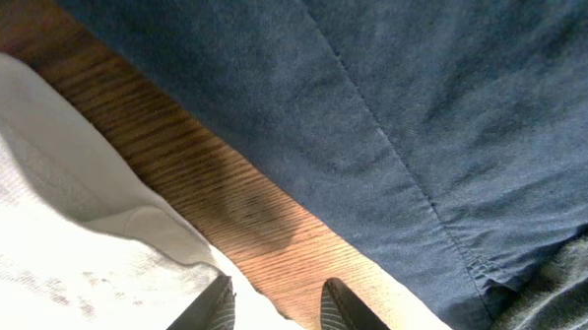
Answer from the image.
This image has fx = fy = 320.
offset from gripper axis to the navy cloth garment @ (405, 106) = Right: 25 millimeters, up: 57 millimeters.
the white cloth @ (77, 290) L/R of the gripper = Left.
